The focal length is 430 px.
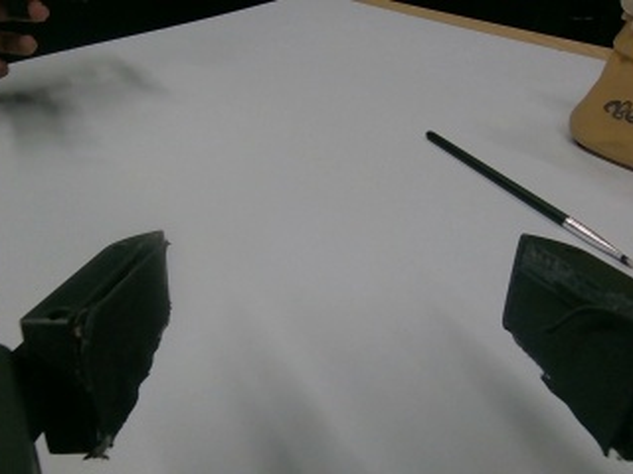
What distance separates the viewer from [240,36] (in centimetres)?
51.1

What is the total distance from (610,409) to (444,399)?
0.10 meters

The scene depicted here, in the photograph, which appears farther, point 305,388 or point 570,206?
point 570,206

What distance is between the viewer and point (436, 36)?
1.546 ft

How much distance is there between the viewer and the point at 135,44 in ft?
1.69

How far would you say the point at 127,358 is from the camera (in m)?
0.07

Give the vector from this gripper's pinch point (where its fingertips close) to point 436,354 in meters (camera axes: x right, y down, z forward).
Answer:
(0.045, 0.041, 0.063)

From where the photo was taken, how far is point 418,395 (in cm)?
16.3

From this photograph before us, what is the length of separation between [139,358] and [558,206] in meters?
0.24

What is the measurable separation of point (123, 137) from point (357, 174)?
0.19 metres

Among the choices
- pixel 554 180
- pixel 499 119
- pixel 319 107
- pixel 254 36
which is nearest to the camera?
pixel 554 180

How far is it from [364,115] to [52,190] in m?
0.23

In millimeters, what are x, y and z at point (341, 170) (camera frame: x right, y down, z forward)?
(16, -43, 280)

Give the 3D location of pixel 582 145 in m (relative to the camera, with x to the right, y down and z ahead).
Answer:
(0.170, -0.059, 0.283)

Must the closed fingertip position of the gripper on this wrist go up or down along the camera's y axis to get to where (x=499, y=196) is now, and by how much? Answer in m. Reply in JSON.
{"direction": "up", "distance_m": 0.030}

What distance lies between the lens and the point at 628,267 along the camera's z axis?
0.681ft

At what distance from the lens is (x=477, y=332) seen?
0.18m

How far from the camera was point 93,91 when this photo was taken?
40.5cm

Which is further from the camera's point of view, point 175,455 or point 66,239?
point 66,239

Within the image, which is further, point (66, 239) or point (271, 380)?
point (66, 239)

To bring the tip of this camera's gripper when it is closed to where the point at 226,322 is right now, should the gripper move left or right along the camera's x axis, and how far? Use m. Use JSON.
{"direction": "left", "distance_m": 0.043}

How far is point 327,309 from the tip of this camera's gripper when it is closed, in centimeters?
8.7

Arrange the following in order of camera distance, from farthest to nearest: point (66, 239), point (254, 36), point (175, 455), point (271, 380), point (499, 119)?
point (254, 36) → point (499, 119) → point (66, 239) → point (271, 380) → point (175, 455)

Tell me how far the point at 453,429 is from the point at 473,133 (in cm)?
21.9

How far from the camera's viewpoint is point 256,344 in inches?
7.19

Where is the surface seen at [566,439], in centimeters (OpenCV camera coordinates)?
(8.5, 6.9, 14.9)

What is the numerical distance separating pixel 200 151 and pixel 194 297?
0.14 m
